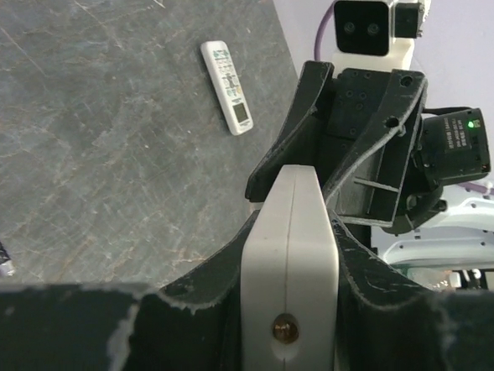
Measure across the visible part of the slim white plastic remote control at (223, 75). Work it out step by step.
Physical size ≈ 13.1 cm
Edges: (211, 41), (243, 132)
Size in the image = √((243 - 211)² + (132 - 41)²) = 96 px
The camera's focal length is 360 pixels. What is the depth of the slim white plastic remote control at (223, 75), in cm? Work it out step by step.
Depth = focal length · physical size / size in the image = 360 · 13.1 / 96 = 49.1 cm
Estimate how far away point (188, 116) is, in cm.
45.5
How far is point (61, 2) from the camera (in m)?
0.328
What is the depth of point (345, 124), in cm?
25.1
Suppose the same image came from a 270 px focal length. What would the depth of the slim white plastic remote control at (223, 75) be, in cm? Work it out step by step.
Depth = focal length · physical size / size in the image = 270 · 13.1 / 96 = 36.8 cm
